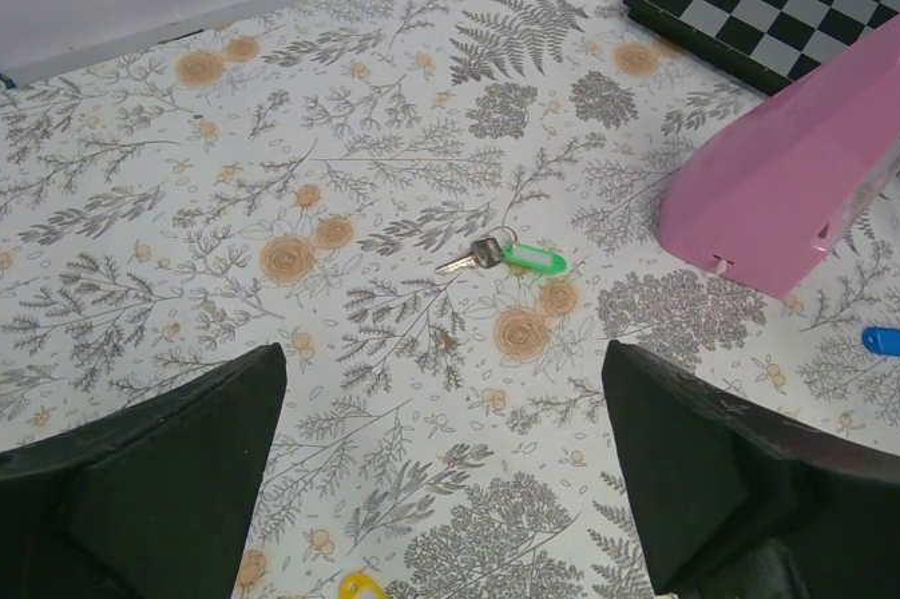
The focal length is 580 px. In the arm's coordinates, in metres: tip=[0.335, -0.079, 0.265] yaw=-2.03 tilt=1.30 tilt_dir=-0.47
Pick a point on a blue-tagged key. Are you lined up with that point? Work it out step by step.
Blue-tagged key: at (889, 341)
Where the gripper would land if it went straight down: (427, 470)
Offset right in the picture ≈ 0.347 m
Offset up in the picture ≈ 0.095 m
Picture right, in the arm's axes = (cos(yaw), sin(yaw)) = (cos(-2.03), sin(-2.03)) = (-0.443, -0.896)
Picture up, in the arm's axes = (-sin(yaw), cos(yaw)) = (0.896, -0.443)
Move = offset right × picture right + offset up × picture up = 0.347 × (-0.443, -0.896) + 0.095 × (0.896, -0.443) = (-0.069, -0.353) m
New position = tip + move = (0.335, -0.079) + (-0.069, -0.353) = (0.266, -0.432) m
Distance to move = √((-0.069)² + (-0.353)²) = 0.360 m
Lined up (within 0.02 m)? 0.360 ≥ 0.02, so no
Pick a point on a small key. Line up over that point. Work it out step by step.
Small key: at (483, 257)
Where the gripper would land if it went straight down: (427, 470)
Offset right in the picture ≈ 0.040 m
Offset up in the picture ≈ 0.156 m
Picture right, in the arm's axes = (cos(yaw), sin(yaw)) = (cos(-2.03), sin(-2.03)) = (-0.443, -0.896)
Picture up, in the arm's axes = (-sin(yaw), cos(yaw)) = (0.896, -0.443)
Move = offset right × picture right + offset up × picture up = 0.040 × (-0.443, -0.896) + 0.156 × (0.896, -0.443) = (0.122, -0.105) m
New position = tip + move = (0.335, -0.079) + (0.122, -0.105) = (0.457, -0.184) m
Distance to move = √(0.122² + (-0.105)²) = 0.161 m
Lined up already (within 0.02 m)? 0.161 ≥ 0.02, so no
